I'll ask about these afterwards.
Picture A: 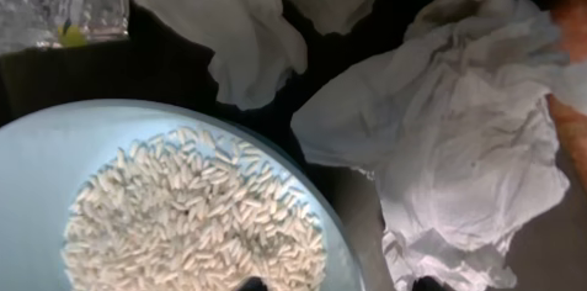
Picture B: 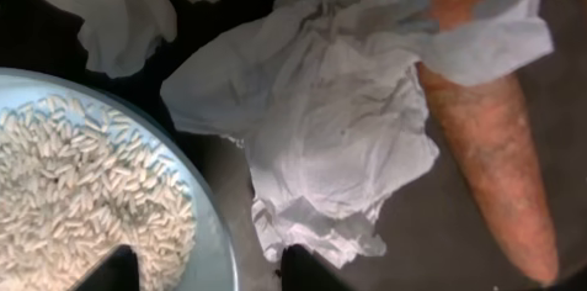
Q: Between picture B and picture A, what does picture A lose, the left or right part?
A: right
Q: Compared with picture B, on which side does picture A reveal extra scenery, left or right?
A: left
